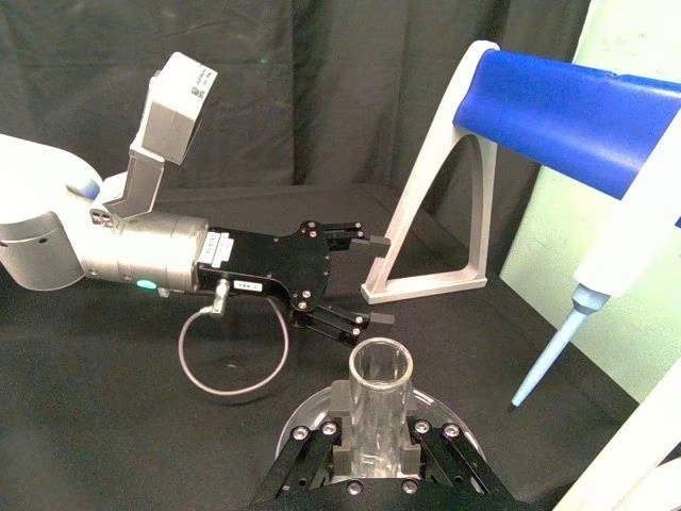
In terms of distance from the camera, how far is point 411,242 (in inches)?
24.56

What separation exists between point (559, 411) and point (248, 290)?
298 mm

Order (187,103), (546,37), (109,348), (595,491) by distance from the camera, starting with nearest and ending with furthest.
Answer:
(187,103), (595,491), (109,348), (546,37)

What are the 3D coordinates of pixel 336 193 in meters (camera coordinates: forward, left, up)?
(0.755, 0.005, 0.113)

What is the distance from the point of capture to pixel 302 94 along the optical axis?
69.9 cm

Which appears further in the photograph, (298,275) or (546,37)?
(546,37)

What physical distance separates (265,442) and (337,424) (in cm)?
20.6

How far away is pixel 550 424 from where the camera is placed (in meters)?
0.365

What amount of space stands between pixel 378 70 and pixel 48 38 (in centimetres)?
48.2

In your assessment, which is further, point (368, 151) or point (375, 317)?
point (368, 151)

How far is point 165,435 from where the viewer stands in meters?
0.314

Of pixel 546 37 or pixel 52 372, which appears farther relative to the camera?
pixel 546 37

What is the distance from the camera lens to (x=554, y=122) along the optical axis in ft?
0.987

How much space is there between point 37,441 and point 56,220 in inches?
6.35

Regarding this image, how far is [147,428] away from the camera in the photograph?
12.50 inches

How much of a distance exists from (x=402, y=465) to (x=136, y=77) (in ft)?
2.181

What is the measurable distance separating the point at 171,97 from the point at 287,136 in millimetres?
533

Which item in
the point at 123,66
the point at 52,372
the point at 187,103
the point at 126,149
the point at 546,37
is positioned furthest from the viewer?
the point at 546,37

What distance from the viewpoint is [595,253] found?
233 millimetres

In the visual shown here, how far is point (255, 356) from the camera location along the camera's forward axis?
1.288 feet

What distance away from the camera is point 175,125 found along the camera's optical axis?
20.8 cm

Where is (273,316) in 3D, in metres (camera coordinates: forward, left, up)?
(0.443, 0.069, -0.064)

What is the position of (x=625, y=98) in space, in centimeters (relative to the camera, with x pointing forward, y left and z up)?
(25.8, -17.8, 9.8)
